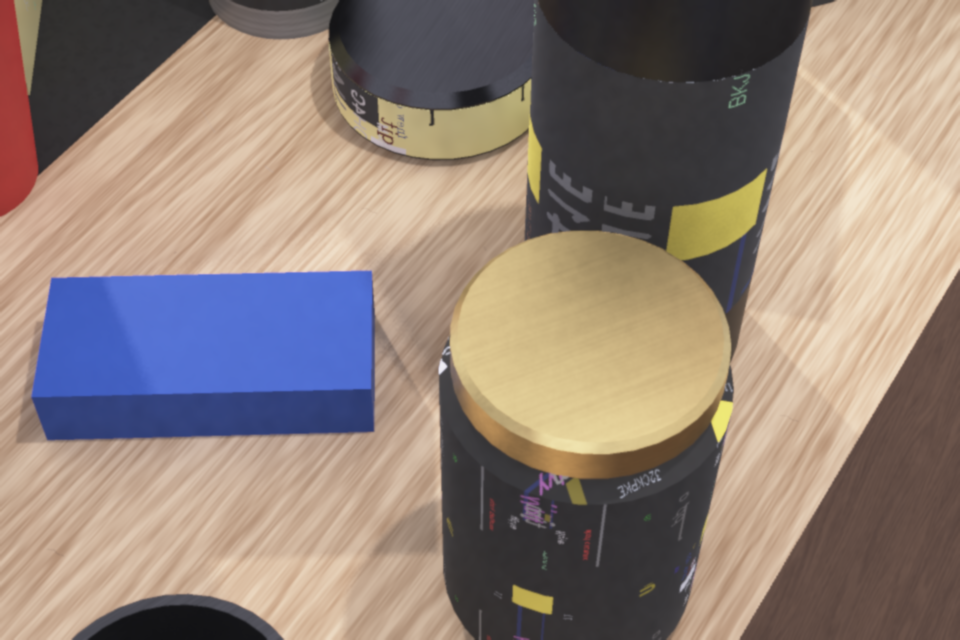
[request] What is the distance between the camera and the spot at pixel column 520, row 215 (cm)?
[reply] 59.3 centimeters
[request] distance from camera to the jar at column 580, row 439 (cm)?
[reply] 38.4 centimeters
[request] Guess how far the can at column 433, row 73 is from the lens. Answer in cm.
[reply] 58.9 centimeters
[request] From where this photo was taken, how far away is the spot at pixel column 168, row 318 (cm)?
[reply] 53.1 centimeters
